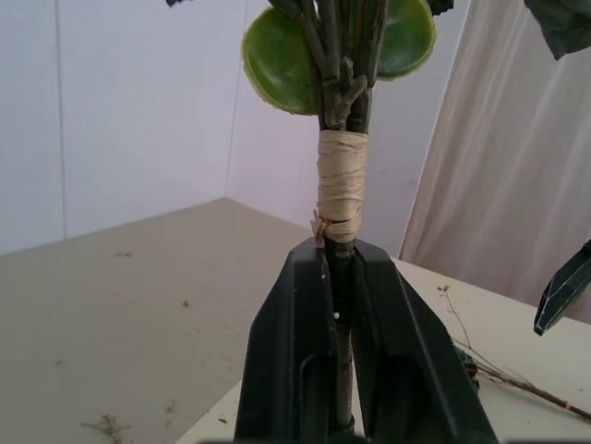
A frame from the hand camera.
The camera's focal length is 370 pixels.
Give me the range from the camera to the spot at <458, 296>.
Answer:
24.6 in.
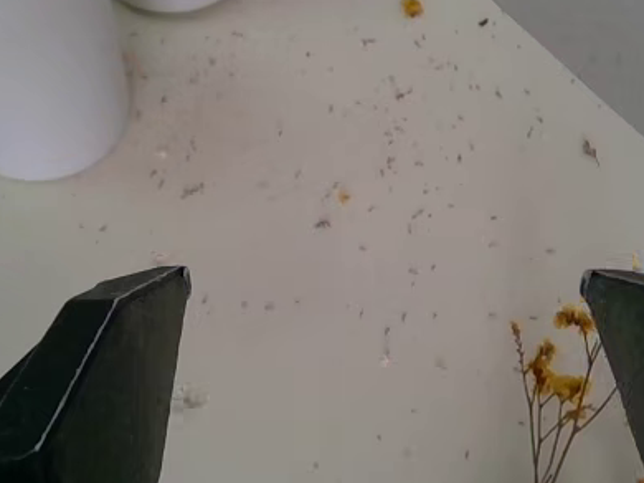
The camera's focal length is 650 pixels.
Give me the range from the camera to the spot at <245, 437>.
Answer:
9.9 in.
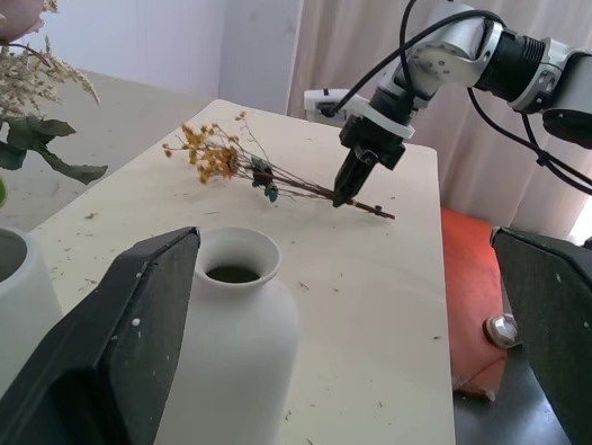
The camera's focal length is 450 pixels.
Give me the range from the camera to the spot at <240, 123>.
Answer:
28.2 in.
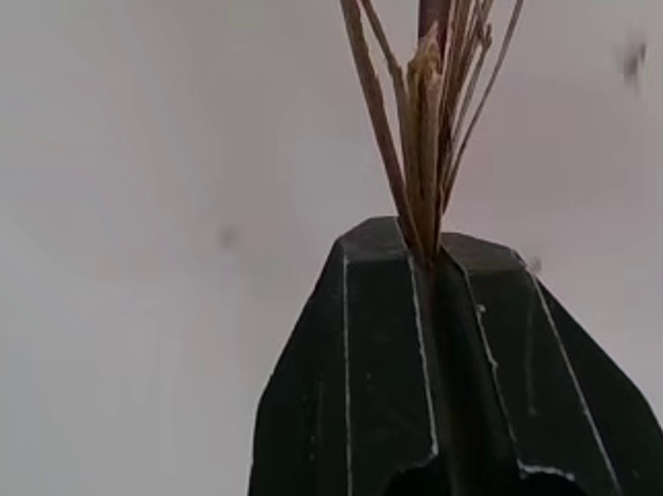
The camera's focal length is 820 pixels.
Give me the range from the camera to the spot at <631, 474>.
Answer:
2.5 in.
